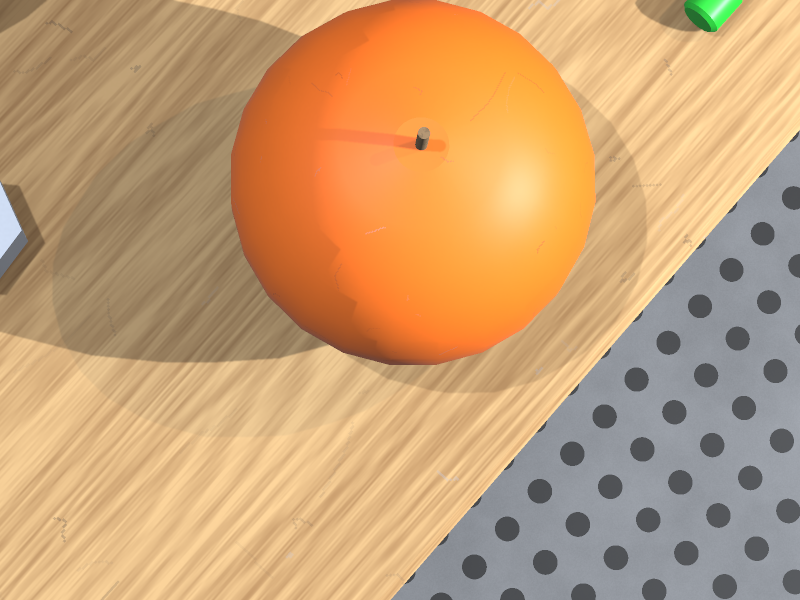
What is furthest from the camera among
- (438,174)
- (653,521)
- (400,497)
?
(653,521)

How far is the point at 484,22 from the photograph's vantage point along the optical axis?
50.7 cm

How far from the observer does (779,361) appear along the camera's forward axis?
128.7 cm

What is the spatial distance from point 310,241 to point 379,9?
5.4cm

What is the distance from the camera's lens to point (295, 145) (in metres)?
0.49

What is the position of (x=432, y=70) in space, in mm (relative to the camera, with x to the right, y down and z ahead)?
(7, -47, 490)

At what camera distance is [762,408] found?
1.28 meters

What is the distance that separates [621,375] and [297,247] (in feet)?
2.63

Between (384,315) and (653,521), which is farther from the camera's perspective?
(653,521)

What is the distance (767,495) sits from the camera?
50.18 inches

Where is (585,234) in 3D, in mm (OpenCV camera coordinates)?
(40, -14, 514)

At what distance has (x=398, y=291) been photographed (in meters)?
0.49

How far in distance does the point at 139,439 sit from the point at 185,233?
0.05 metres

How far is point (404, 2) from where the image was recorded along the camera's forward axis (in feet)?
1.68

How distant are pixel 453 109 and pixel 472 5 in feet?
0.28

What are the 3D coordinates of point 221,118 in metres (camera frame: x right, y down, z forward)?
(-0.042, -0.042, 0.559)

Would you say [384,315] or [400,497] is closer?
[384,315]

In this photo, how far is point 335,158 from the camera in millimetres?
487

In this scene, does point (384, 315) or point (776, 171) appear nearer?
point (384, 315)

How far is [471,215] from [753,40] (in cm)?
11.6

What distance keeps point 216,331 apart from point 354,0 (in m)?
0.09

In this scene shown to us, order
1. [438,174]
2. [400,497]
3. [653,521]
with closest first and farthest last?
[438,174] < [400,497] < [653,521]

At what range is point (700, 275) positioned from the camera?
129.3 centimetres
